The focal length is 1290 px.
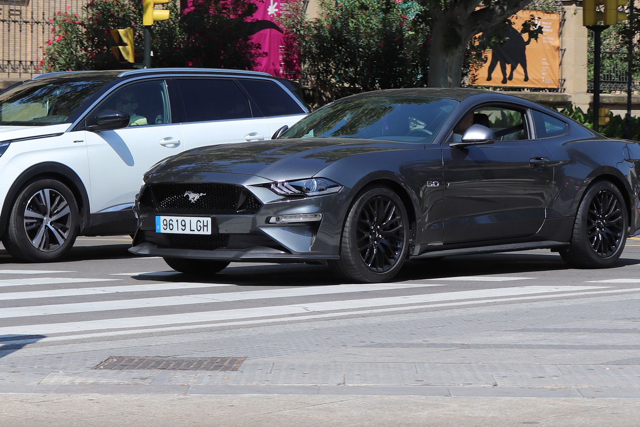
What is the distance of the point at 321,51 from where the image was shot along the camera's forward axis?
99.7 feet

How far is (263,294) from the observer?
31.2 feet

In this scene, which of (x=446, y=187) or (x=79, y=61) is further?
(x=79, y=61)

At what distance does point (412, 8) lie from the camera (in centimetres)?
3150

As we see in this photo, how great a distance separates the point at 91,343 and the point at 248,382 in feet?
4.79

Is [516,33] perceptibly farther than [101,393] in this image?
Yes

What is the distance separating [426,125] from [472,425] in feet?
18.2

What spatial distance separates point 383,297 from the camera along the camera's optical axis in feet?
30.4

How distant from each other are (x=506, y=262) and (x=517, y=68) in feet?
87.6

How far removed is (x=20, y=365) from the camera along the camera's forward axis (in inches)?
256

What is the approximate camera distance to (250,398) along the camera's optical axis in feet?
18.9

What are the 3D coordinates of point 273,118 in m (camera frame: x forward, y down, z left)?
(13.46, -0.99, 0.48)

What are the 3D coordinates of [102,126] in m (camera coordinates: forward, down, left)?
(12.32, -0.82, 2.06)

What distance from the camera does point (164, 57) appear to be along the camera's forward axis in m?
27.4

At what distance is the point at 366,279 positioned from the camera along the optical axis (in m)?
9.91

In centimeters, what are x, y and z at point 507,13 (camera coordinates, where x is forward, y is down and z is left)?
(2306, -358, -337)

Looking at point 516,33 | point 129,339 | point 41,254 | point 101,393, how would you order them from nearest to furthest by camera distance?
1. point 101,393
2. point 129,339
3. point 41,254
4. point 516,33

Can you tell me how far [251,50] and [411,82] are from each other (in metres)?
4.21

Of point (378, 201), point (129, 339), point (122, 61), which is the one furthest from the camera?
point (122, 61)

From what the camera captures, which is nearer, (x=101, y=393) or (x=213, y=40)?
(x=101, y=393)

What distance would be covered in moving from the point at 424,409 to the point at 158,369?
1526mm

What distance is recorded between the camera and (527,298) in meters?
9.32

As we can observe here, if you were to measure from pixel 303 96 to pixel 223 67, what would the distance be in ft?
11.8
